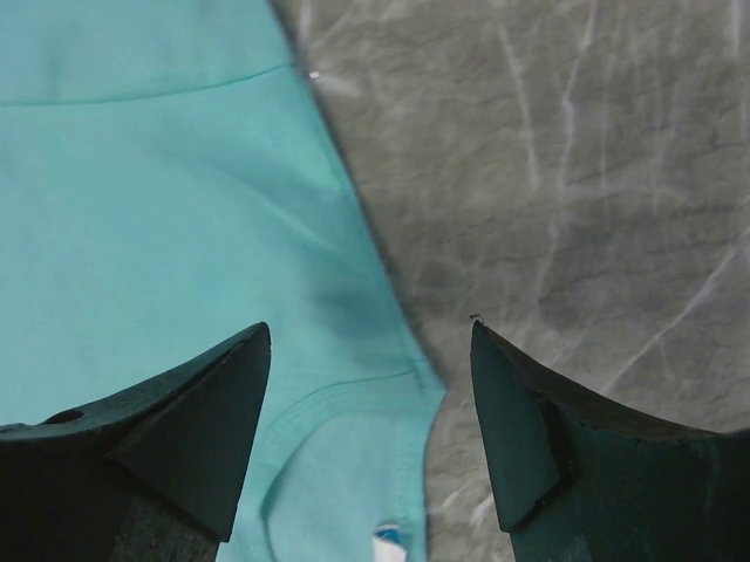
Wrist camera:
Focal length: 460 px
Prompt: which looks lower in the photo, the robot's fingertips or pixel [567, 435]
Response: Pixel [567, 435].

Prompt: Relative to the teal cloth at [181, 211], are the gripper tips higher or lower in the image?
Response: Lower.

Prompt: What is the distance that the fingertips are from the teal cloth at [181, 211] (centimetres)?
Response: 8.8 cm.

